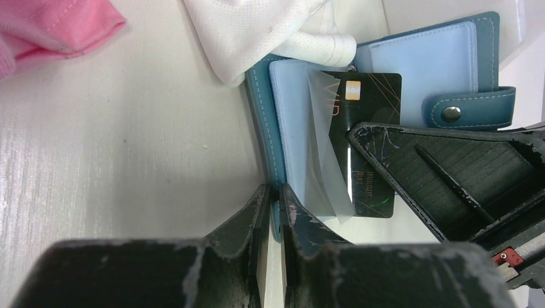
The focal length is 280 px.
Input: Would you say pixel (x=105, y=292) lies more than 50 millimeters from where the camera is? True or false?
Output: false
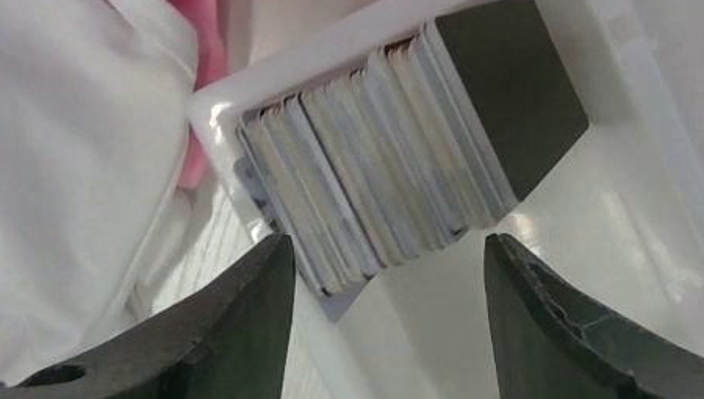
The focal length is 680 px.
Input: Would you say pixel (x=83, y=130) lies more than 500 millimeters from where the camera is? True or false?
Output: false
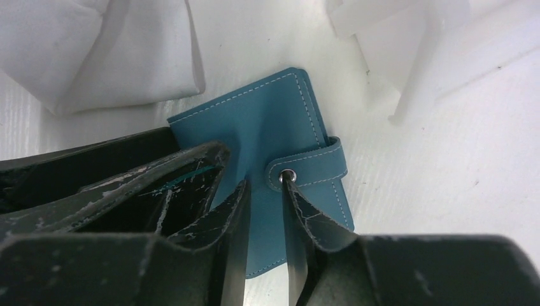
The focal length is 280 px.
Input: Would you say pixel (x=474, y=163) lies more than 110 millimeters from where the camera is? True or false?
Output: true
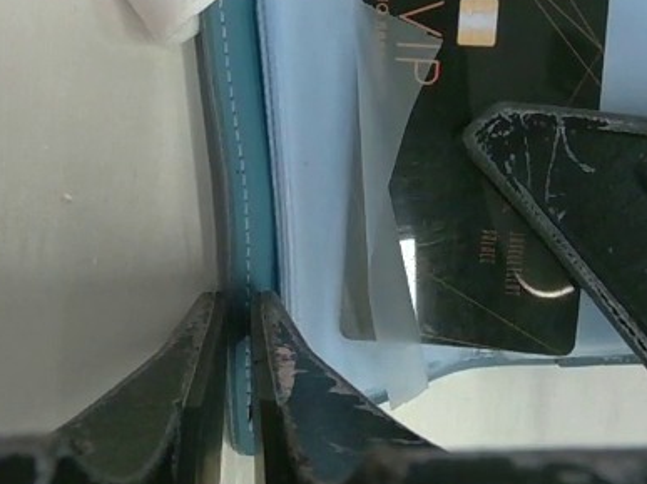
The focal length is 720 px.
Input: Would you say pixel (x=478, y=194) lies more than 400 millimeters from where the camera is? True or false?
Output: false
